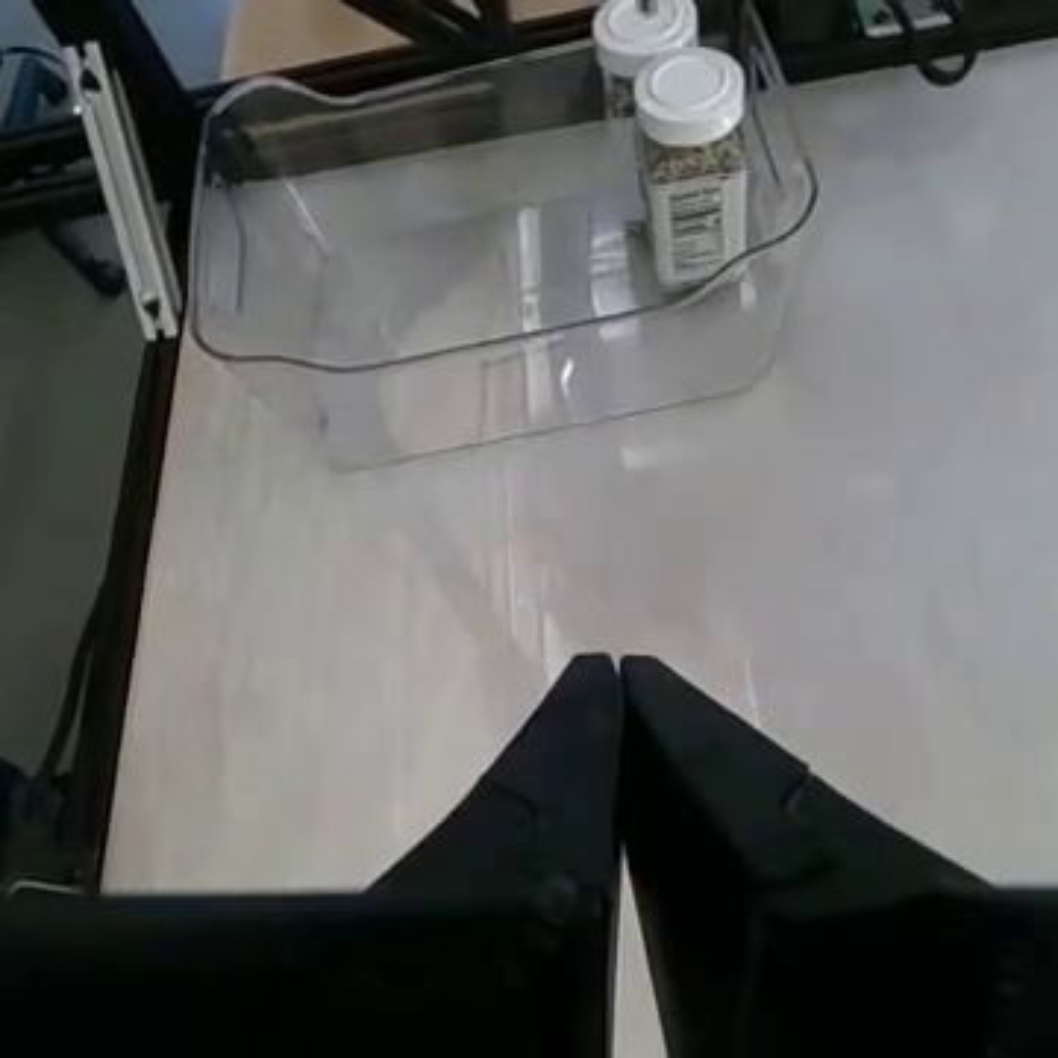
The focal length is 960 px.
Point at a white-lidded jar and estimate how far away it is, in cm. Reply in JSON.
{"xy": [689, 86], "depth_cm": 39.5}
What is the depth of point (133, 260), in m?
0.520
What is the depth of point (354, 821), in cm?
39.5
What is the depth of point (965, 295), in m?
0.452
